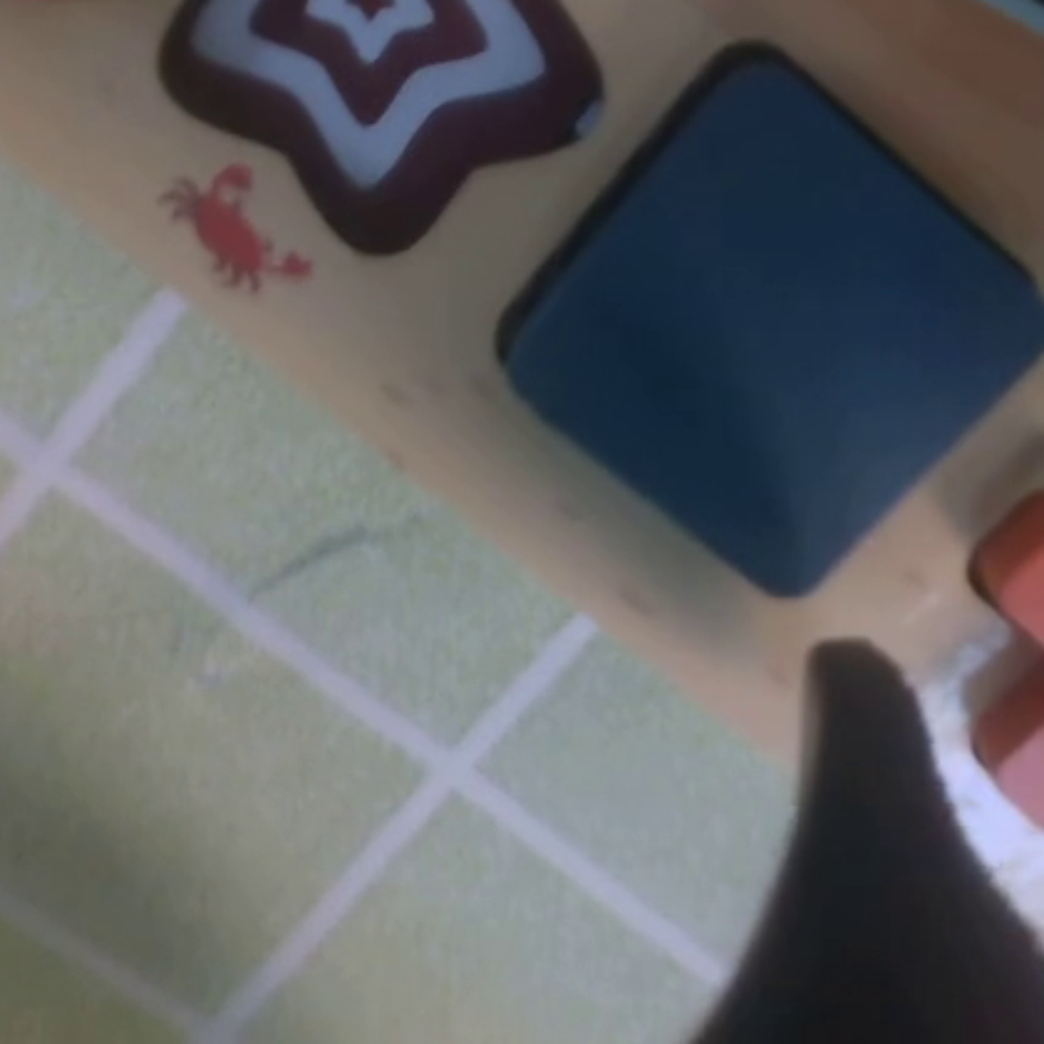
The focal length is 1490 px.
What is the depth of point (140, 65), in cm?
13.6
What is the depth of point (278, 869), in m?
0.16
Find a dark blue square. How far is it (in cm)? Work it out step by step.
Position in the image: (777, 311)
Edge pixels: (607, 186), (926, 472)
Size in pixels = √((926 - 607)² + (472 - 186)²) = 428 px
True size ≈ 3.8 cm
Depth = focal length · true size / size in pixels = 1490 · 3.8 / 428 = 13.2 cm
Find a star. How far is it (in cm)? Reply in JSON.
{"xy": [383, 3], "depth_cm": 13.2}
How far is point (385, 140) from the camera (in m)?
0.14
